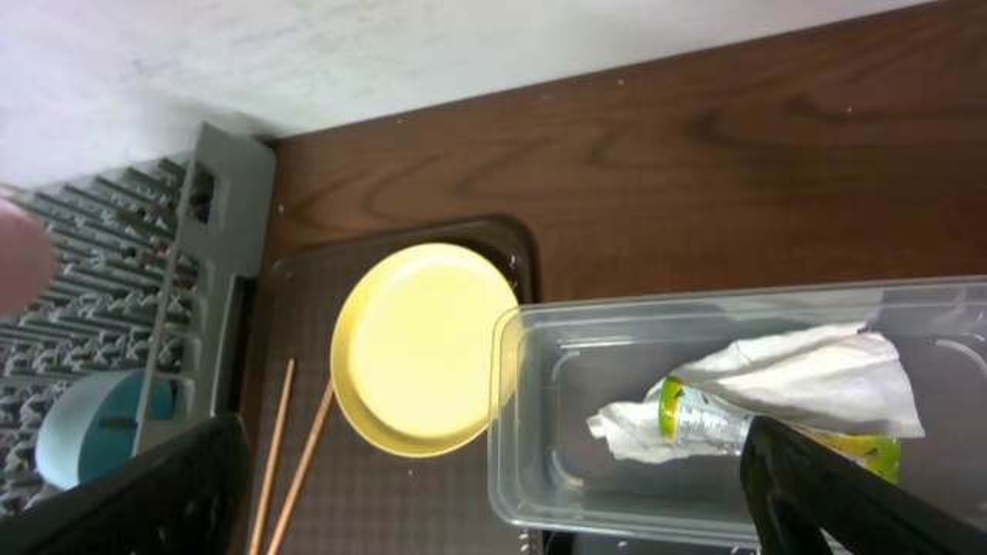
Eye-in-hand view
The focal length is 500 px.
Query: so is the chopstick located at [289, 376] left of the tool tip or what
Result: yes
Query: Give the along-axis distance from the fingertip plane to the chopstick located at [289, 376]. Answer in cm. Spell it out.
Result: thirty-three centimetres
